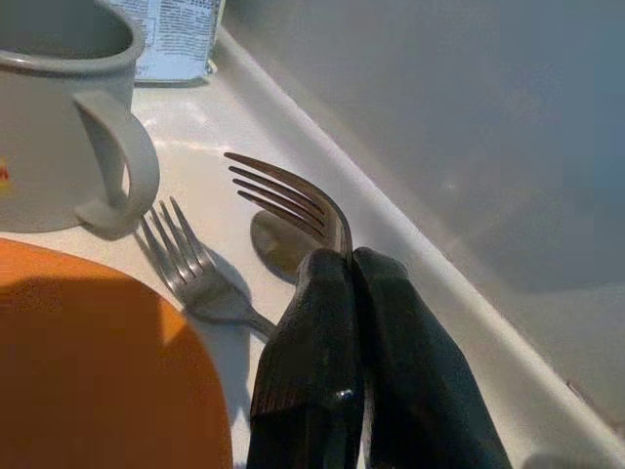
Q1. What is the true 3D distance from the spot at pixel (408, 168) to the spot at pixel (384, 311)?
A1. ~17 cm

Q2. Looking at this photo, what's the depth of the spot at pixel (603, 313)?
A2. ~17 cm

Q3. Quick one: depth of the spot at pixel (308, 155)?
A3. ~28 cm

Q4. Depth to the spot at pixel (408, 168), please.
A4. ~23 cm

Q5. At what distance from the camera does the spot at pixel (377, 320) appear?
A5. ~7 cm

